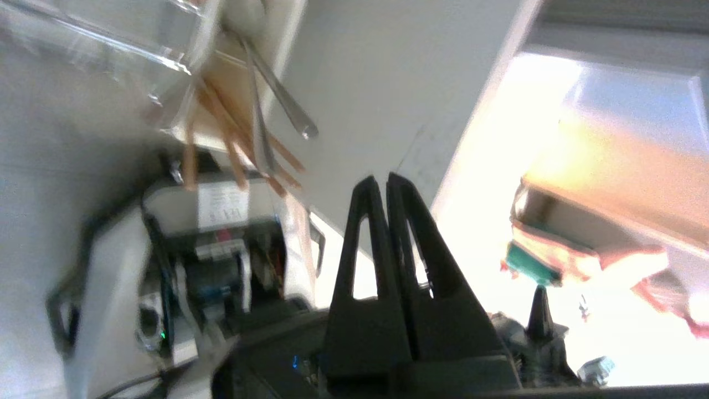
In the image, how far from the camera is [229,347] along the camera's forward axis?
1.579ft

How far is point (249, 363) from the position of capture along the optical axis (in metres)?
0.456

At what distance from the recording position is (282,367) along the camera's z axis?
0.451m

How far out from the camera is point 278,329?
0.518 m

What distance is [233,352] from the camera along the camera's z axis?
0.473 metres

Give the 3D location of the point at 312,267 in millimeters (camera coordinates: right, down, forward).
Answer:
(-105, 155, 894)

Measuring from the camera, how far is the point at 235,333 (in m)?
0.542

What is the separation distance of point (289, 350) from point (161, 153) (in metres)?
0.585

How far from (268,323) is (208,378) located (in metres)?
0.133

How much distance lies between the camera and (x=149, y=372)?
0.772 m

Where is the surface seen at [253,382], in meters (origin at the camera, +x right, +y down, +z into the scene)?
(-0.126, 0.222, 0.448)

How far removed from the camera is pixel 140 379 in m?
0.766

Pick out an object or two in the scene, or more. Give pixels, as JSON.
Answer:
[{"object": "chopsticks", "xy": [232, 149]}, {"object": "spoon", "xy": [297, 117]}]
